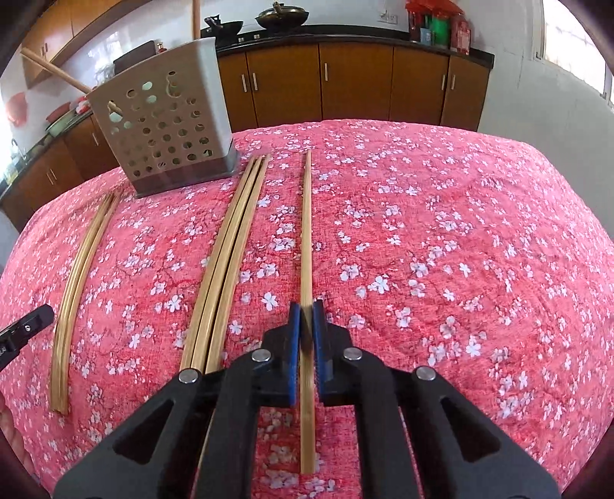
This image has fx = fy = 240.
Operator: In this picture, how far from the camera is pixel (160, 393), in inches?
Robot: 2.0in
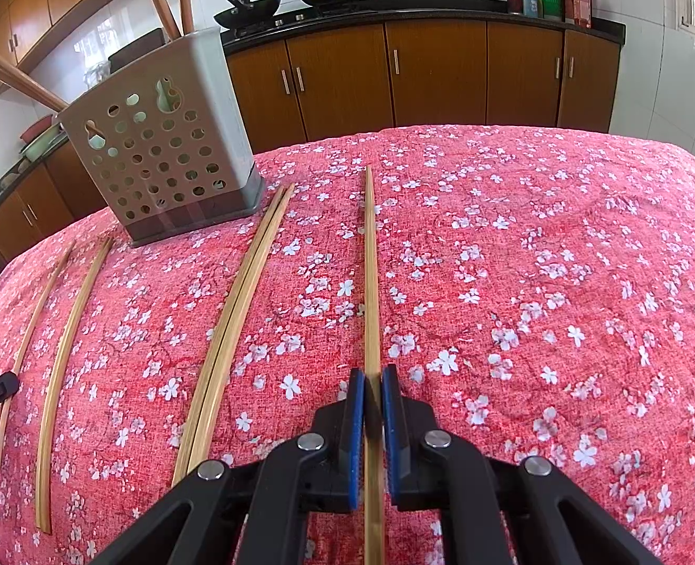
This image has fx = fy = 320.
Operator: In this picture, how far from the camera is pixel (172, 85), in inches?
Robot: 6.0in
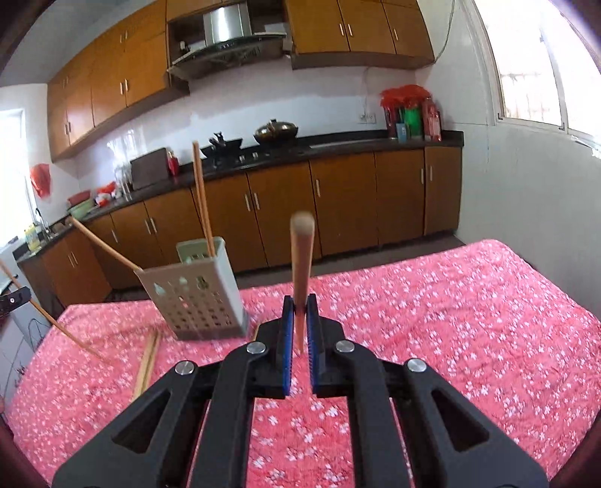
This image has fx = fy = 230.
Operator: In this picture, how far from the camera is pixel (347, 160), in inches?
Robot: 52.4in
